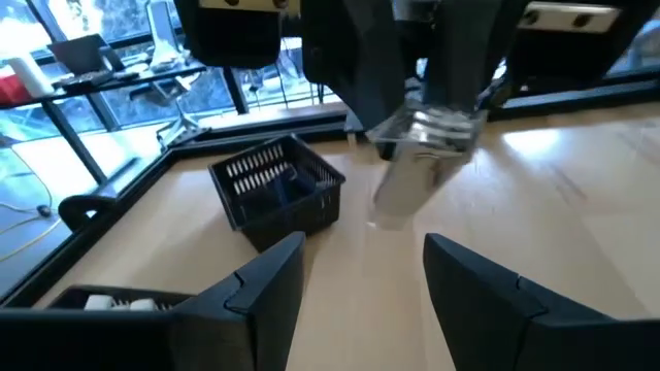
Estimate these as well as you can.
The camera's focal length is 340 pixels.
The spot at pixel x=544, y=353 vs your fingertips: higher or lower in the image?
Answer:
lower
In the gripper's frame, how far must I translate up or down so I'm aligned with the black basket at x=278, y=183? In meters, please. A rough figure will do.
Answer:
down: 0.07
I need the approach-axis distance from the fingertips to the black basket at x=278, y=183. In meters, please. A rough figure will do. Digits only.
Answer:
0.27
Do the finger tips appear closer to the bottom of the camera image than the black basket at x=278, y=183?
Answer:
yes
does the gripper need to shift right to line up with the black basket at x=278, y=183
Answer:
no
